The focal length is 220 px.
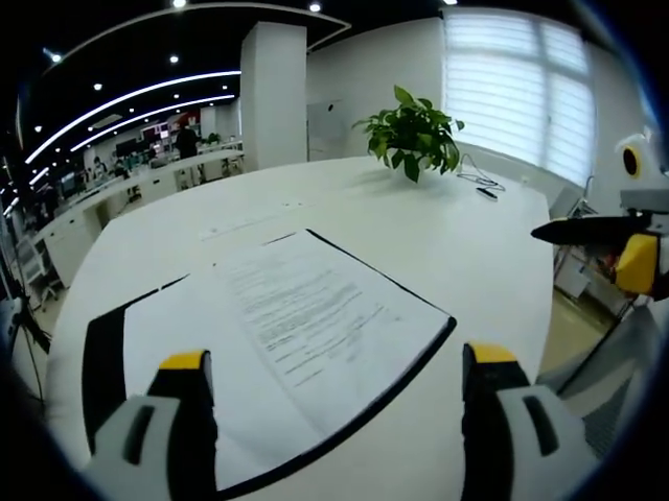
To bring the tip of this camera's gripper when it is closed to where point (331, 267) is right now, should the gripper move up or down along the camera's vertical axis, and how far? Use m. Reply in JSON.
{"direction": "up", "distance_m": 0.033}

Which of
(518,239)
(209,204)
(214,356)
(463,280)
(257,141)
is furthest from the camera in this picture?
(257,141)

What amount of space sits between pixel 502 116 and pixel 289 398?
8.146 feet

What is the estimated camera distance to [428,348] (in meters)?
0.204

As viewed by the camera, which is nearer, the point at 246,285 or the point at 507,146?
the point at 246,285

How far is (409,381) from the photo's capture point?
0.174 m

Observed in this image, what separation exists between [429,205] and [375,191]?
0.174m

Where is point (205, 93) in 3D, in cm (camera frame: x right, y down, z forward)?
(-373.4, -444.7, 420.2)

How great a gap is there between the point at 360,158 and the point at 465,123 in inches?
57.85

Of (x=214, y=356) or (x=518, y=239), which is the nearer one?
(x=214, y=356)

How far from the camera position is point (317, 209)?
20.71 inches

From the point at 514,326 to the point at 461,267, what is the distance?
0.460 ft

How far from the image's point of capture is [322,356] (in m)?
0.191

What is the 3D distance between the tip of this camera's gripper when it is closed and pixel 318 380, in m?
0.080

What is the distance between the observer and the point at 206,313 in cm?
22.9

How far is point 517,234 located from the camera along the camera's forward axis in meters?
0.445

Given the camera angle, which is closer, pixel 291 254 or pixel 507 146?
pixel 291 254

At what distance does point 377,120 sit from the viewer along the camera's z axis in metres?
0.812

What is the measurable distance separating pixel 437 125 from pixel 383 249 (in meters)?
0.586

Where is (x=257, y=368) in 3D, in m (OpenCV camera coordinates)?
(-0.074, 0.112, 0.175)

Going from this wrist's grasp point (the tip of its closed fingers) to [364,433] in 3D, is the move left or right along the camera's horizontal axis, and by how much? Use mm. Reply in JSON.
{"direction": "right", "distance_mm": 19}

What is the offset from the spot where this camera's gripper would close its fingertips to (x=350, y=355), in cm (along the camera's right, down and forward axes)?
(1.0, 4.2, 7.6)

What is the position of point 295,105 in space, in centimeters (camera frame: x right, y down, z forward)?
(-54.6, -189.1, 240.5)

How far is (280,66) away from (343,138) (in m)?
1.448

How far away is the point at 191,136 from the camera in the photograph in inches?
122.83

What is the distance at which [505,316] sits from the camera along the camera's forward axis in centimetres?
22.7

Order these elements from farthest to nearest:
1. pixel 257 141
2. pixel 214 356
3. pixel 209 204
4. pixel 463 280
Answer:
1. pixel 257 141
2. pixel 209 204
3. pixel 463 280
4. pixel 214 356
